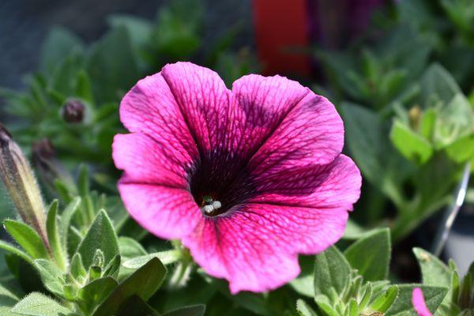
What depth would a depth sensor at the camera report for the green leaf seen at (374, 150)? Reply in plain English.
Estimated at 378 millimetres.
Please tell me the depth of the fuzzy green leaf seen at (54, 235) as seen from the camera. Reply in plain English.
290 millimetres or so.
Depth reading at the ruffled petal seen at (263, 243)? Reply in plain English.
It's roughly 256 millimetres from the lens.
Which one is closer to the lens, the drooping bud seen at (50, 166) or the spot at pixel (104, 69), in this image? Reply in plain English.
Should be the drooping bud seen at (50, 166).
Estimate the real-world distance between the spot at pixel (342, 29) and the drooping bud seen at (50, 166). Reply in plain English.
Approximately 202 millimetres.
